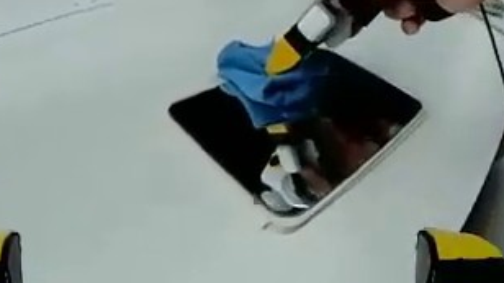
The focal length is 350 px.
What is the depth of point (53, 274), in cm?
19.3
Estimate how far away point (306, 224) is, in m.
0.233
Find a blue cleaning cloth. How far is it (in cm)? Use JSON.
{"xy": [283, 98], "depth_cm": 32.3}
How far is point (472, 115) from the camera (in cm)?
33.9
